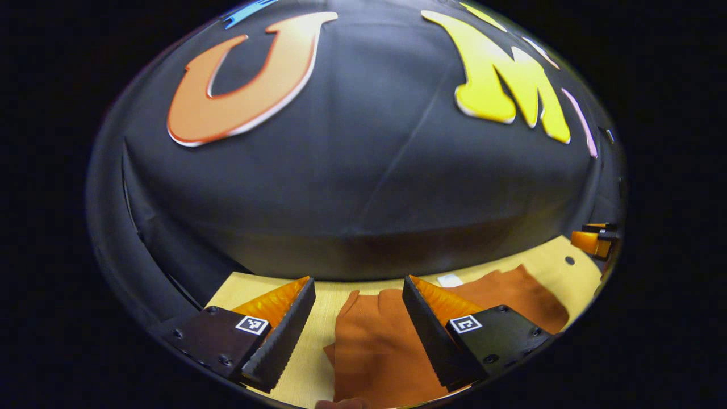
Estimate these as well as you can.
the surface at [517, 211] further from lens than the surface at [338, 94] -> yes
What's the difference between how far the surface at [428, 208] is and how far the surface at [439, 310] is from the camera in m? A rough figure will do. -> 0.16 metres
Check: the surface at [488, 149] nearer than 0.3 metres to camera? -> yes
